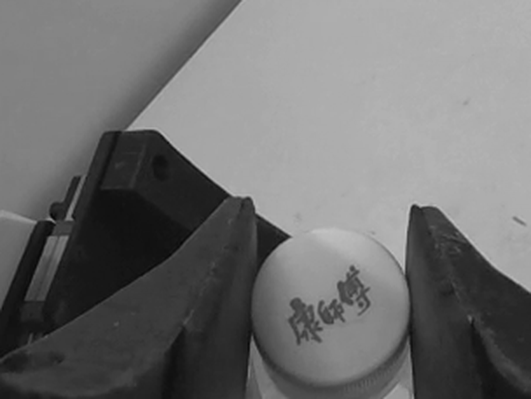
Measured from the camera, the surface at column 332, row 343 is thirteen centimetres away.
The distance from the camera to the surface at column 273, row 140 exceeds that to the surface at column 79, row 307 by fifty-two centimetres.
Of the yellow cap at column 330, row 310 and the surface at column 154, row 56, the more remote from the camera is the surface at column 154, row 56.
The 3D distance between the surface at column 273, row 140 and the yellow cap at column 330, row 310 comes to sixty-one centimetres.
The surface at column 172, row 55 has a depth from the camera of eighty-one centimetres.
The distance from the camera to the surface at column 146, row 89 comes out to eighty-one centimetres.
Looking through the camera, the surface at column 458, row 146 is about sixty-six centimetres away.
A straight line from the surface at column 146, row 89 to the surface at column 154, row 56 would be four centimetres long.
